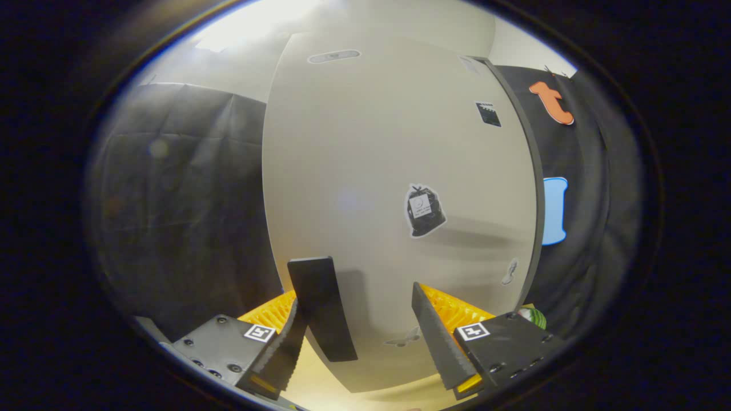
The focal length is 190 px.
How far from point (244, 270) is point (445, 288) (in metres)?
0.804

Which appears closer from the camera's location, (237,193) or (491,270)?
(491,270)

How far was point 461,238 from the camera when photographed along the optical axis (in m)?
0.159

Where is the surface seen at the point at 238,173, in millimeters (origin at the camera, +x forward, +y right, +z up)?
(651, -578, 199)

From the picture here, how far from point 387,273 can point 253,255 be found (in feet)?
2.499

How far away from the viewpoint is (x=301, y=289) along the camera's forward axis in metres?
0.119

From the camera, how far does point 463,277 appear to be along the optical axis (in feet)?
0.517

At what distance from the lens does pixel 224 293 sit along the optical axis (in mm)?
528

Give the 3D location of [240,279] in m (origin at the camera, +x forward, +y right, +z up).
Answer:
(0.610, -0.558, -0.330)

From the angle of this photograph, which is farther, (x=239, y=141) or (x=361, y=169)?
(x=239, y=141)

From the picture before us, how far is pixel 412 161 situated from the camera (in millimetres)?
161

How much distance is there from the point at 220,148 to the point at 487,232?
93.1 cm

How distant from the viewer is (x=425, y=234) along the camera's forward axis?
158mm

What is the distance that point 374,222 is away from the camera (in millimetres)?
158

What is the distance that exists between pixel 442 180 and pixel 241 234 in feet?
2.614

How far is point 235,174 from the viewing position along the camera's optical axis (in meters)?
0.637

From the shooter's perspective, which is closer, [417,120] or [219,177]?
[417,120]

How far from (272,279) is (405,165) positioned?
0.863 metres

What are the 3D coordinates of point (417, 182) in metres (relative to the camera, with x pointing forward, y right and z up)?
(0.160, 0.041, 0.030)

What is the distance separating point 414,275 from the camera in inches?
6.17

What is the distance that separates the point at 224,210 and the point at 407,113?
0.777 metres
